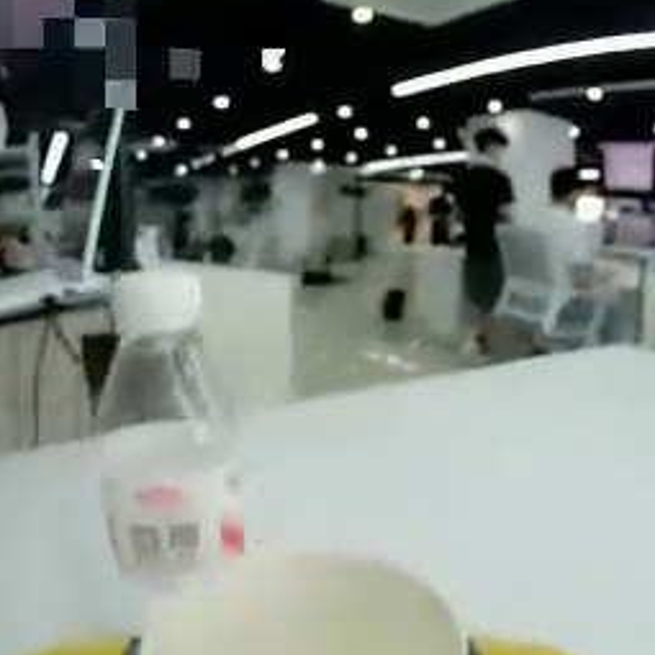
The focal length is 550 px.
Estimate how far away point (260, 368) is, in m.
2.03
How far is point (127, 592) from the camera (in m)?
0.28
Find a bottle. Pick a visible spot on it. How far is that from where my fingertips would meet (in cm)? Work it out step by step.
Where the fingertips would meet: at (342, 627), depth ≈ 12.8 cm
Bottle: at (173, 512), depth ≈ 18.5 cm
Ahead = object depth - fingertip depth = 18.5 - 12.8 = 5.7 cm
Right of the fingertips ≈ -5.4 cm
Down from the fingertips ≈ -1.8 cm
Distance = √(ahead² + right² + down²) = √(5.7² + (-5.4)² + (-1.8)²) = 8.1 cm
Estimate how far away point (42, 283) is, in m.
0.63
